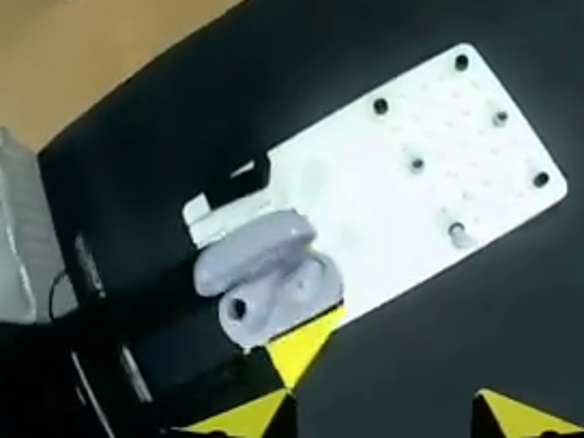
**How far into the scene is the surface at [402, 252], counting from the camera?**
around 0.344m

**Let me know the depth of the surface at [494, 67].**
around 0.350m

**What depth does the camera see the surface at [329, 31] at?**
around 0.405m

**How far does the surface at [101, 28] lie from the point of view of this shot?**
around 1.559m

**Need depth of the surface at [441, 318] from the camera.**
around 0.331m

**Checking: how far is the surface at [421, 314] from the surface at [441, 318]?**
around 0.015m

**Give the 3D distance separating the surface at [329, 31] and the surface at [101, 28].**
around 1.509m

**camera to the surface at [316, 363] distance pls**
around 0.356m

